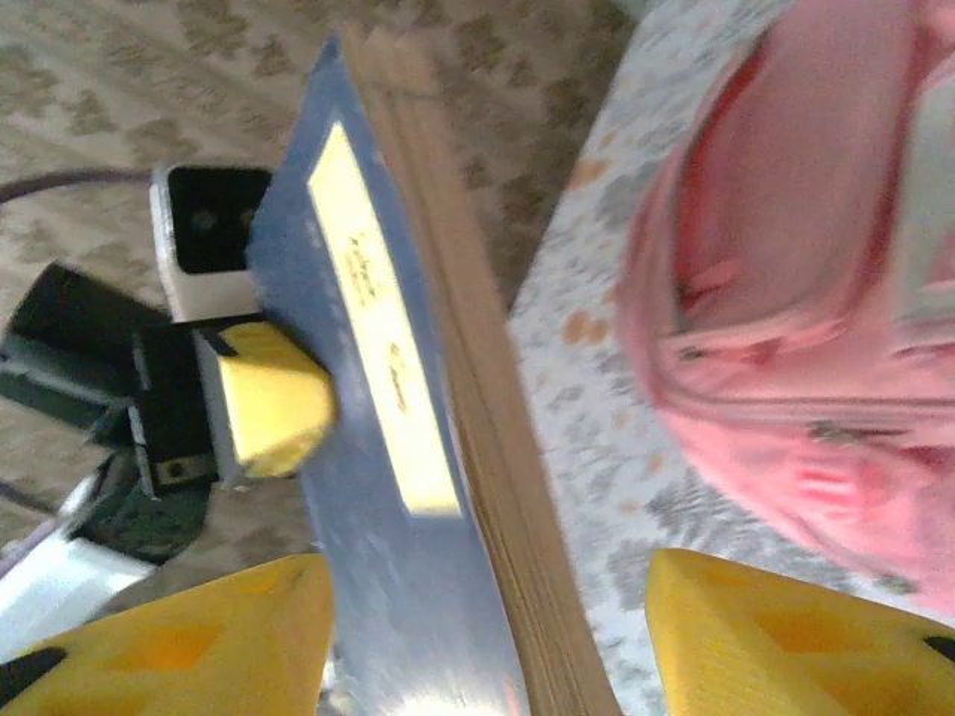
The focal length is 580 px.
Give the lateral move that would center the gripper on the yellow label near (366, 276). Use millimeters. left: 28 millimeters
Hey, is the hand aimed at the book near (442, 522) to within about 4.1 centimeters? yep
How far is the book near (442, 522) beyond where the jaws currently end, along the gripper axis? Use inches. 1.3 inches
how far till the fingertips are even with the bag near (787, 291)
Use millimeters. 169 millimeters
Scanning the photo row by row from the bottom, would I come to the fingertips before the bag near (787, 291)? yep
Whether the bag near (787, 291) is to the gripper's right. yep
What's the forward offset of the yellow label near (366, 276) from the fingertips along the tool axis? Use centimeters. 6.5 centimeters
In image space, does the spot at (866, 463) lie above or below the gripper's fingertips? above
